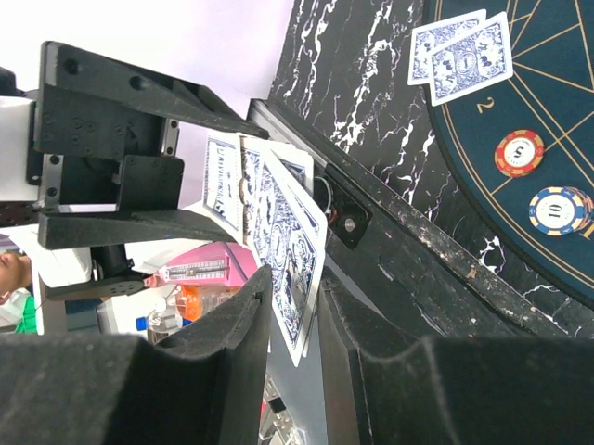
Q: From the camera, how far is the spot at 52,313? In metres, please.
A: The spot at 52,313 sits about 0.885 m away.
Q: Find the distance between the spot at 550,69 and the camera. In metres, please.
A: Around 0.315 m.
Q: the depth at the spot at 283,301? In metres, please.
A: Depth: 0.160 m.
Q: How far back from the lens is the spot at 60,238? In metres, please.
A: 0.215 m from the camera.
Q: need distance the spot at 52,313 to the spot at 290,38
In metres, please.
A: Around 0.842 m, point to point.
Q: Between the spot at 411,329 and the spot at 452,57, which is at greater depth?
A: The spot at 411,329 lies farther out.
Q: What's the spatial distance between the spot at 411,329 and the spot at 550,69? In metres, please.
A: It's about 0.320 m.
Q: The spot at 452,57 is how far from the spot at 60,238? In metres, please.
A: roughly 0.401 m
